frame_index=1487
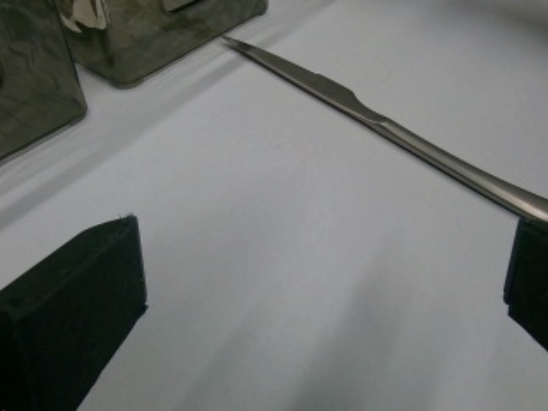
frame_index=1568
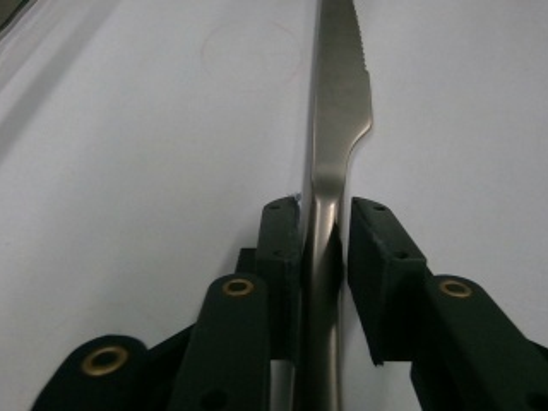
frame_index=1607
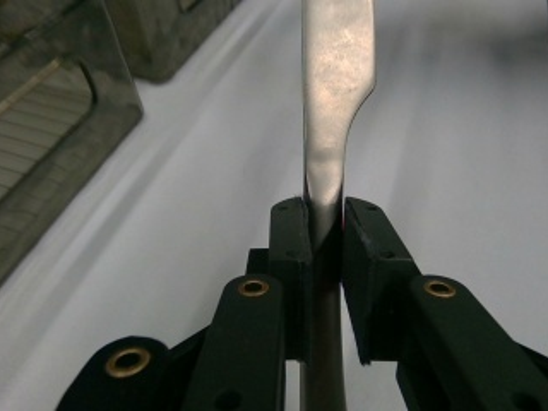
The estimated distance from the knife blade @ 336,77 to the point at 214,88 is 17.3 cm.
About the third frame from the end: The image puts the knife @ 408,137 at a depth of 21.1 cm.
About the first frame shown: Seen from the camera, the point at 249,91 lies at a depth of 22.9 cm.
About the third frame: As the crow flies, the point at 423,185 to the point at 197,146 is 13.2 cm.
